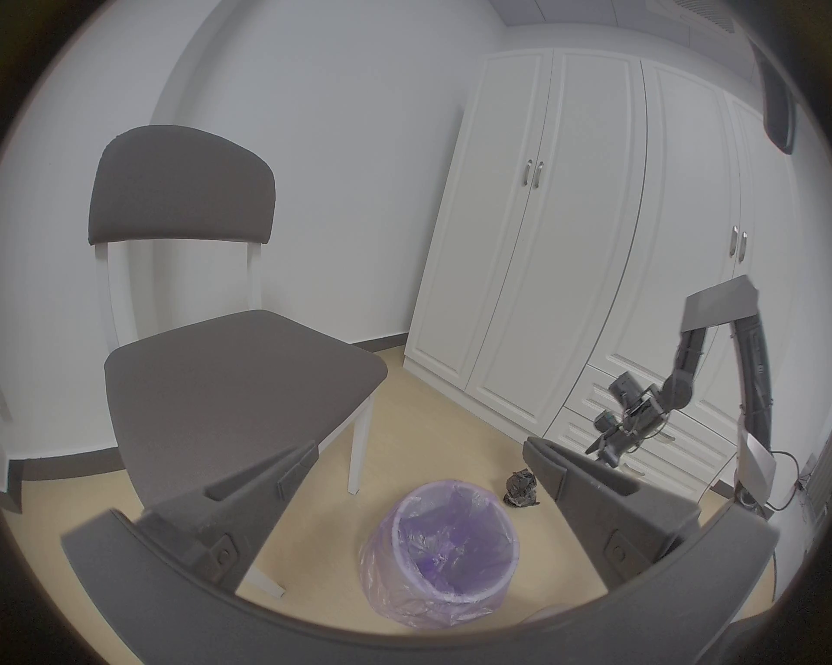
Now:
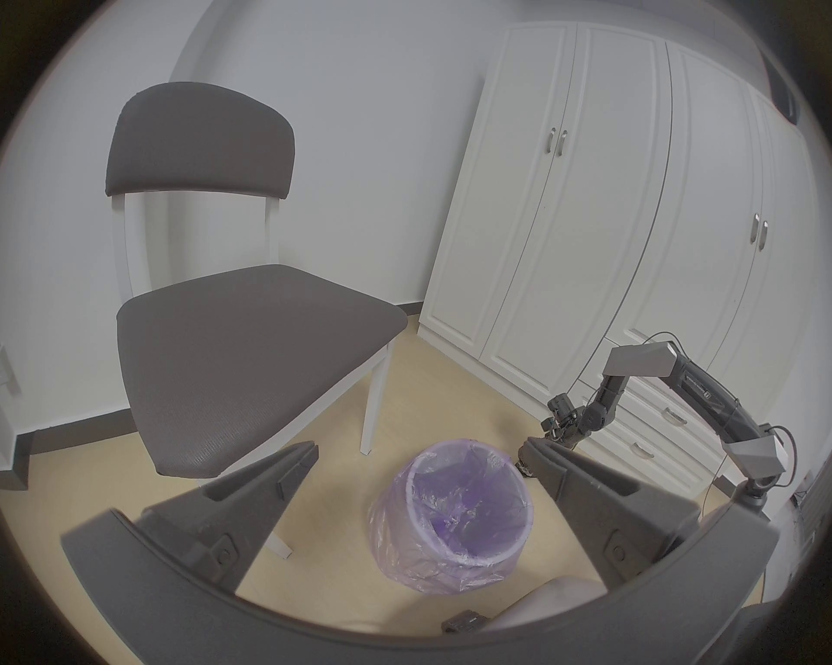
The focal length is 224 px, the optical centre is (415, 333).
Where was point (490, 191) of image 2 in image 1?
[470, 225]
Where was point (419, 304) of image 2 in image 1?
[404, 336]
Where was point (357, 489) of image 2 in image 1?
[346, 529]
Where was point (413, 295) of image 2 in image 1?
[397, 327]
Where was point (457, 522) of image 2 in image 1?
[446, 560]
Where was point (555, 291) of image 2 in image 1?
[536, 321]
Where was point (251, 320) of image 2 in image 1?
[234, 379]
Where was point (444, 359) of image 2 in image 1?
[431, 391]
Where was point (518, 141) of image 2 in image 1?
[495, 175]
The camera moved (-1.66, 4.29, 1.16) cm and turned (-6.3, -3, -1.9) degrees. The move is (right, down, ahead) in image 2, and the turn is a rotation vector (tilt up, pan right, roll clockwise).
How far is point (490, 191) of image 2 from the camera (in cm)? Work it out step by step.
Same point in image 1: (470, 225)
Lens distortion: too large to triangulate
Depth ≈ 80.1 cm
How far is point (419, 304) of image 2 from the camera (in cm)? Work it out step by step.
Same point in image 1: (404, 336)
Lens distortion: small
Corrected for the turn = (404, 336) rotated by (6.3, 3, 1.9) degrees = (416, 311)
Disparity in y = 311 - 304 = 7 px, too small to triangulate
Depth ≈ 150.1 cm
